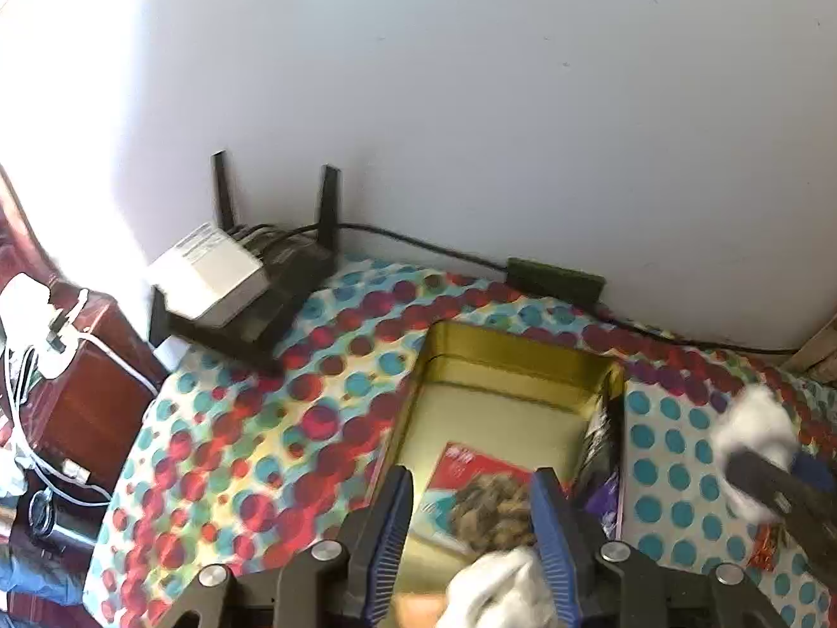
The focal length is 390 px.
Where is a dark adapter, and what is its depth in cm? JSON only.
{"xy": [556, 280], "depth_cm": 37.8}
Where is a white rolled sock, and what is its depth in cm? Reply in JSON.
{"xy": [509, 614], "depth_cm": 14.5}
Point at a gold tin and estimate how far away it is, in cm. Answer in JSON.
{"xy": [515, 340], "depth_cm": 29.3}
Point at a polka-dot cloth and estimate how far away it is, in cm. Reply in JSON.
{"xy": [254, 442], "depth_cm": 27.8}
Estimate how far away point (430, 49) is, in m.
0.22
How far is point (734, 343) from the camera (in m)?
0.38
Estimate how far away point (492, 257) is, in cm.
38.1
